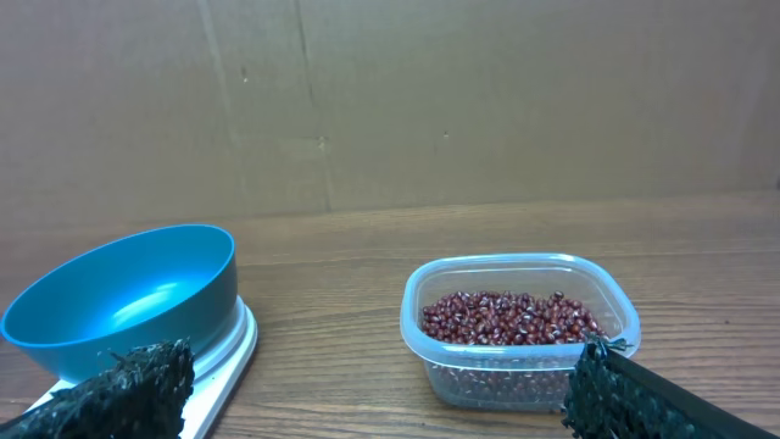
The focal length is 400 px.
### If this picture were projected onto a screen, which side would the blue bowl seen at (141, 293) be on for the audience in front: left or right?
left

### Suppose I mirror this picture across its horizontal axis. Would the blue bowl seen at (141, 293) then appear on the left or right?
left

